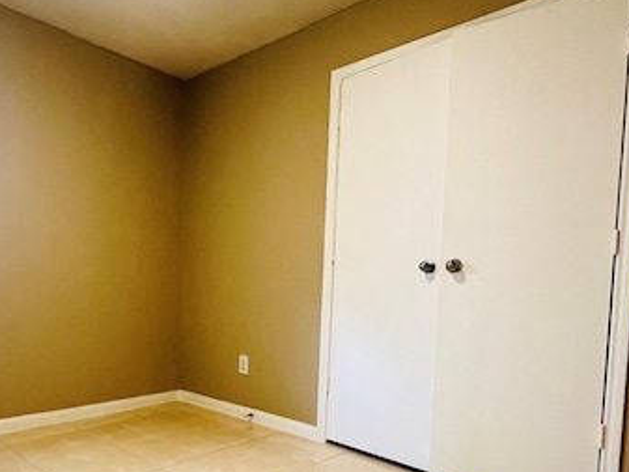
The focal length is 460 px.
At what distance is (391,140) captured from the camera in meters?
2.57

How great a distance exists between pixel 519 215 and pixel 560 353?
575 mm

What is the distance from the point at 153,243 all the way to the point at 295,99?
1.35 metres

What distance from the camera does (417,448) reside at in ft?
7.47

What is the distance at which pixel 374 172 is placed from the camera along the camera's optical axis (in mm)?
2597

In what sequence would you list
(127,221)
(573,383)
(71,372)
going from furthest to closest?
(127,221)
(71,372)
(573,383)

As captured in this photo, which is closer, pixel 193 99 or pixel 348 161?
pixel 348 161

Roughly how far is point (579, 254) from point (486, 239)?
32 cm

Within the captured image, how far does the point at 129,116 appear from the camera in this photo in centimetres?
314

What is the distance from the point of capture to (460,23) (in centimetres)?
247

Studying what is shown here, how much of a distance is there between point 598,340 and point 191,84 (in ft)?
9.61

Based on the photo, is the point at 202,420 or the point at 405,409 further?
the point at 202,420

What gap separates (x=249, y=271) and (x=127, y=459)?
1.42 metres

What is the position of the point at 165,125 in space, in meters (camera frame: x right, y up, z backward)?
(-1.12, 0.79, -3.40)

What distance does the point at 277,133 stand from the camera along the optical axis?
3.02 metres

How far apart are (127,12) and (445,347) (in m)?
2.44

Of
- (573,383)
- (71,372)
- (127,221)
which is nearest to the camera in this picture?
(573,383)

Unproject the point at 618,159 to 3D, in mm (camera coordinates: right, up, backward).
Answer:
(1047, 237, -2064)

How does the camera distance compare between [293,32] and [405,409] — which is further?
[293,32]

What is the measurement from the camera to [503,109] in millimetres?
2279

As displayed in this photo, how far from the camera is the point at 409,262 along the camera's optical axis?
2433mm

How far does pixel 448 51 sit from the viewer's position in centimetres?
246

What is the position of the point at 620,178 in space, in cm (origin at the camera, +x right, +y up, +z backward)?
(105, 17, -205)
